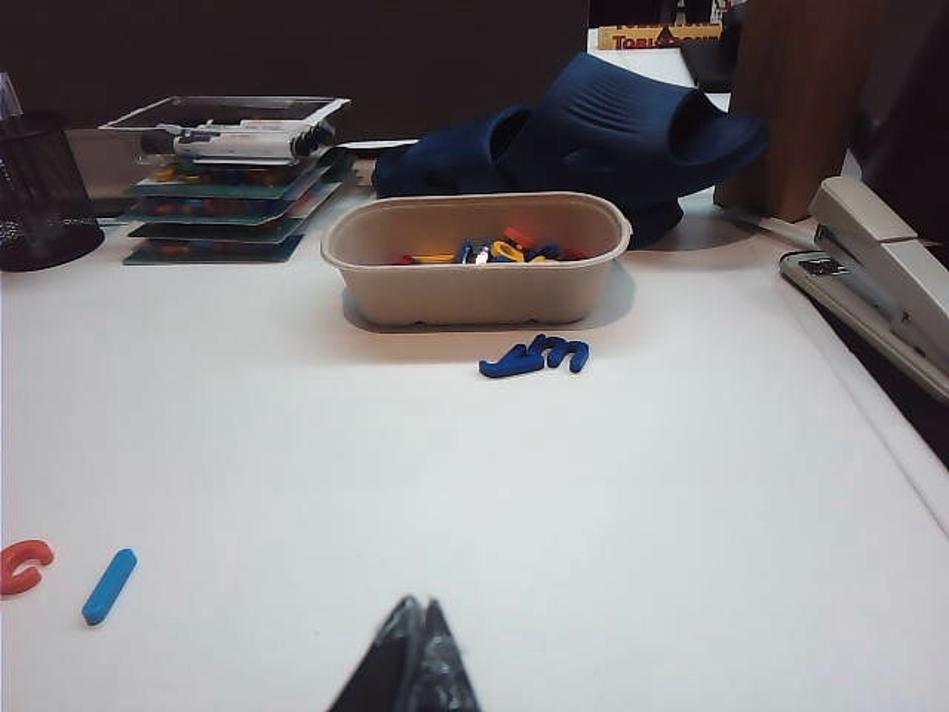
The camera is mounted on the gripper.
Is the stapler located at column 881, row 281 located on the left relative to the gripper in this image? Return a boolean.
false
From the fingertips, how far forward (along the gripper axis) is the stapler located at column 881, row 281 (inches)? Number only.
11.2
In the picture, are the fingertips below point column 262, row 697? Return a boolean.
false
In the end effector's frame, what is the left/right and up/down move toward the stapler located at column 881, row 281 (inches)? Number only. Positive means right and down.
[8.8, 3.2]
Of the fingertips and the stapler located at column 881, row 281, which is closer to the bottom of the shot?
the fingertips
